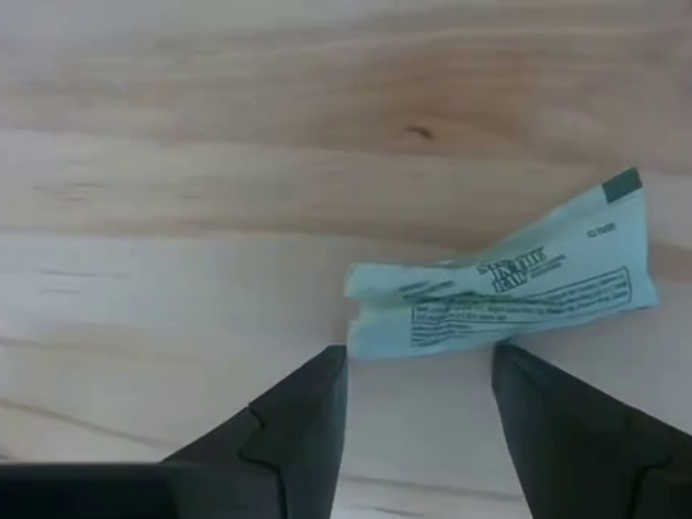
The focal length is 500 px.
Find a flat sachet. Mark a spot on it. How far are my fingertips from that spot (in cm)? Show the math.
Where the fingertips would meet: pixel (423, 363), depth ≈ 10.9 cm
Flat sachet: pixel (505, 291), depth ≈ 9.3 cm
Ahead = object depth − fingertip depth = 9.3 − 10.9 = -1.6 cm
Right of the fingertips ≈ 1.4 cm
Down from the fingertips ≈ -1.6 cm
Straight-line distance = √(ahead² + right² + down²) = √((-1.6)² + 1.4² + (-1.6)²) = 2.7 cm
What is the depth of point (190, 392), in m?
0.111
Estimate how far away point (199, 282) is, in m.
0.101
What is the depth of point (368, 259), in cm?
9.6
